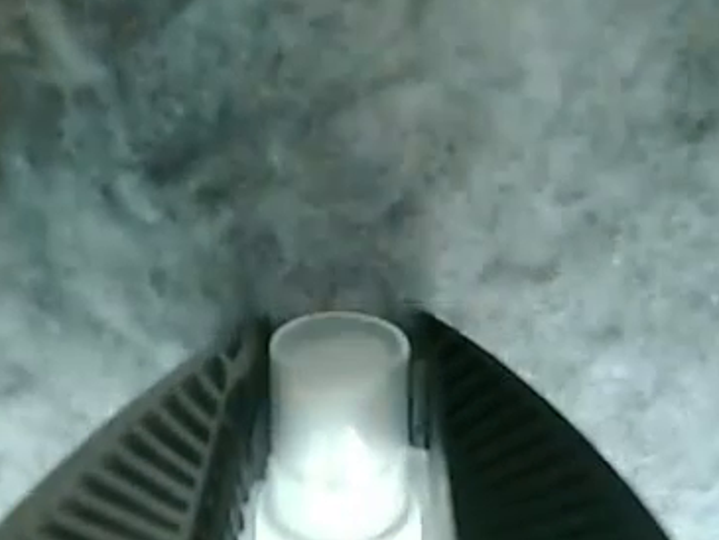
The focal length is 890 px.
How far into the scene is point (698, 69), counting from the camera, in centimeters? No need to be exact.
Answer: 11
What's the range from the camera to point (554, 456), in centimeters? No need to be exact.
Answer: 10
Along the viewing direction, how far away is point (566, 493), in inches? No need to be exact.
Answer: 4
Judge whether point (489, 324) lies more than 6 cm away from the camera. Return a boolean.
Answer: true
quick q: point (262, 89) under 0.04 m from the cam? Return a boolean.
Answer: false
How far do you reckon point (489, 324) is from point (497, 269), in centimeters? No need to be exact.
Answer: 1
